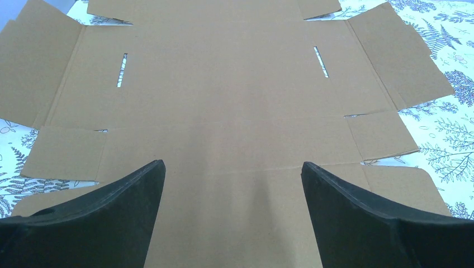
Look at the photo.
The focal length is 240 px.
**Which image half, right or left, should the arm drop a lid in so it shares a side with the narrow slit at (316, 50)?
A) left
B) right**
B

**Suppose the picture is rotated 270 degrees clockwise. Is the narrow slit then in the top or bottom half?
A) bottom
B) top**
B

